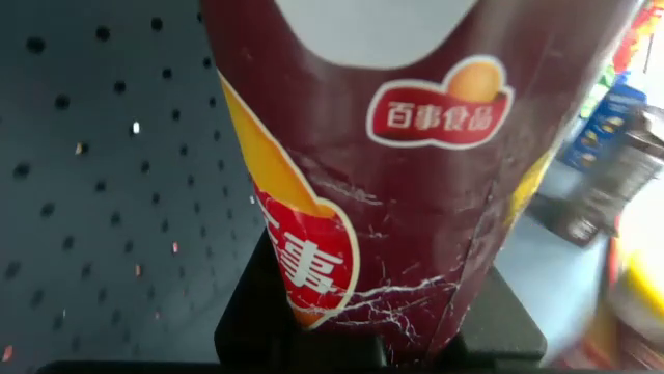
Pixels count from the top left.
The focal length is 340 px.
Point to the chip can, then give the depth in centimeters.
x=415, y=208, 5 cm
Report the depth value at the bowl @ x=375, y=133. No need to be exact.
Not found.
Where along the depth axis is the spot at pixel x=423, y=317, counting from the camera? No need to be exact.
6 cm.
